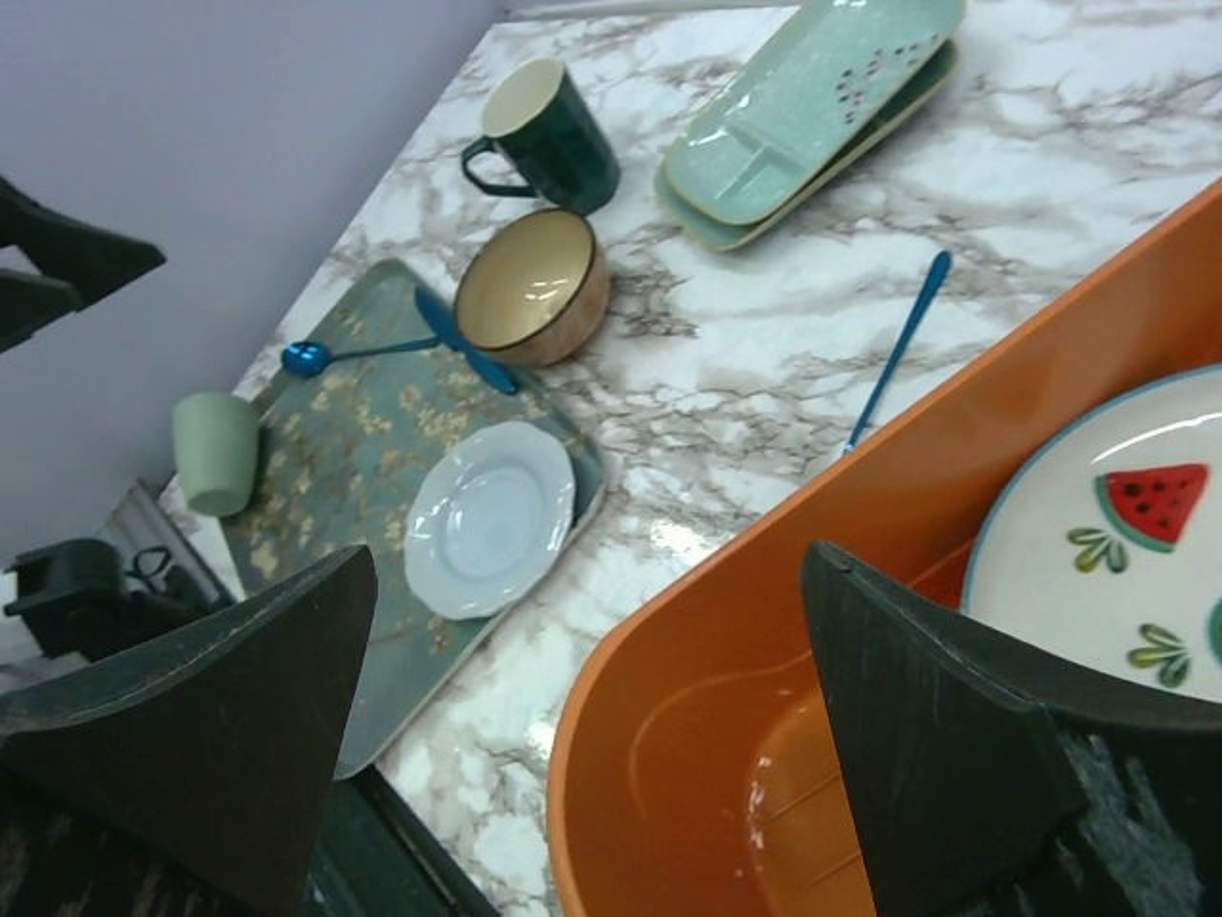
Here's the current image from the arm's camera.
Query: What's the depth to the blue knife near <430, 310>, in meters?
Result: In camera coordinates, the blue knife near <430, 310> has a depth of 0.711 m.
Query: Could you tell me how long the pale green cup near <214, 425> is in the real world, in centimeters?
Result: The maximum extent of the pale green cup near <214, 425> is roughly 11.9 cm.
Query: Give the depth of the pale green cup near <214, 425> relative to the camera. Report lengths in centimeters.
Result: The camera sees the pale green cup near <214, 425> at a depth of 71.6 cm.
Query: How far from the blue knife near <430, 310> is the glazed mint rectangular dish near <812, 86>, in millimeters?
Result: Taking depth into account, the glazed mint rectangular dish near <812, 86> and the blue knife near <430, 310> are 383 mm apart.
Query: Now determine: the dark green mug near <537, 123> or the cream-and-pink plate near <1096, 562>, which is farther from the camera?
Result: Comparing the dark green mug near <537, 123> with the cream-and-pink plate near <1096, 562>, the object at greater depth is the dark green mug.
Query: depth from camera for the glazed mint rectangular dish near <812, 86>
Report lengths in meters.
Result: The distance from the camera to the glazed mint rectangular dish near <812, 86> is 0.554 m.
